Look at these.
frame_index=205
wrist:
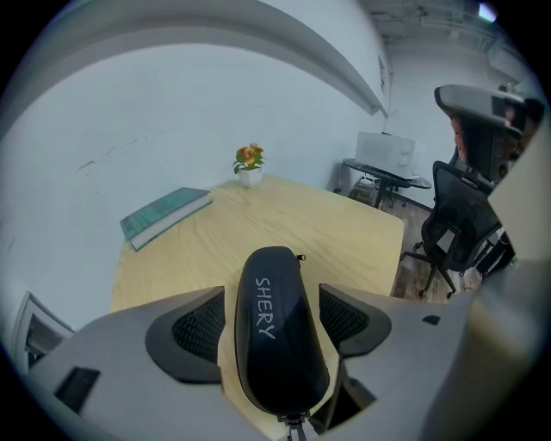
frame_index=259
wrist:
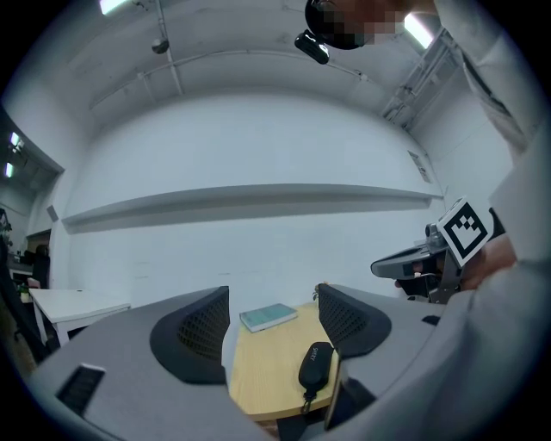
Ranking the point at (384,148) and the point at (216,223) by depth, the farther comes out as the point at (384,148).
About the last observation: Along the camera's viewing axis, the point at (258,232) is 0.834 m out.
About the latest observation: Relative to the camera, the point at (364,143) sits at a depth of 1.079 m.
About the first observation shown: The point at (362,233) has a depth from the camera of 0.247 m.
